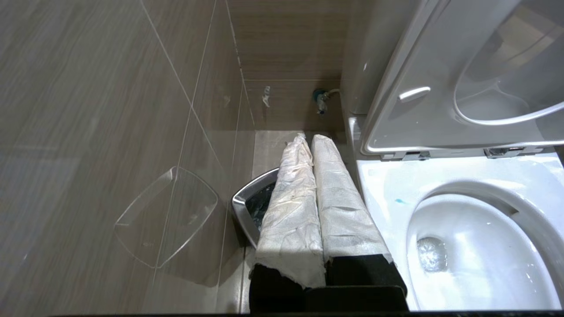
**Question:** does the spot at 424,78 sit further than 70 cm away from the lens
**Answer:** No

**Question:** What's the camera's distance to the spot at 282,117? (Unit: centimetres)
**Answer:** 101.7

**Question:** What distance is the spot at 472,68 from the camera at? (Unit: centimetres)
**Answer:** 36.4

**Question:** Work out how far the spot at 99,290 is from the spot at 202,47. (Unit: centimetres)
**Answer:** 38.2

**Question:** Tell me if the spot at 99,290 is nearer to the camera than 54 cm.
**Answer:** Yes

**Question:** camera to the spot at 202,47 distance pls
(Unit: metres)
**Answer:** 0.473

